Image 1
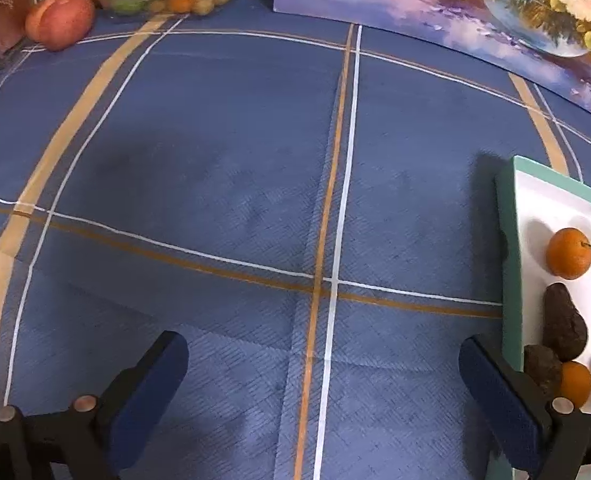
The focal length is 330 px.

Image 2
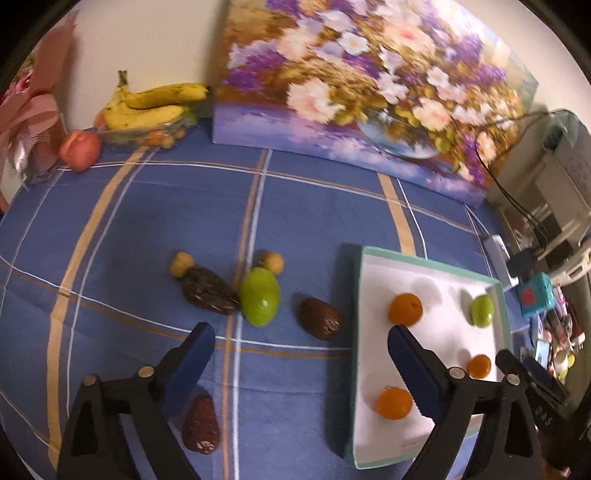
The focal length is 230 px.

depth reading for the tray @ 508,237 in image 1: 18 cm
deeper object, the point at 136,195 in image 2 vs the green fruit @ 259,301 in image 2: the point at 136,195 in image 2
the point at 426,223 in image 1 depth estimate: 20 cm
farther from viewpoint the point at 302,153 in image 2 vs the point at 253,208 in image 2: the point at 302,153 in image 2
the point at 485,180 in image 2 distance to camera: 35 cm
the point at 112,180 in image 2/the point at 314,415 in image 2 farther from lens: the point at 112,180 in image 2
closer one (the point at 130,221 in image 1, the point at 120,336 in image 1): the point at 120,336 in image 1
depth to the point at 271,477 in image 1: 13 cm
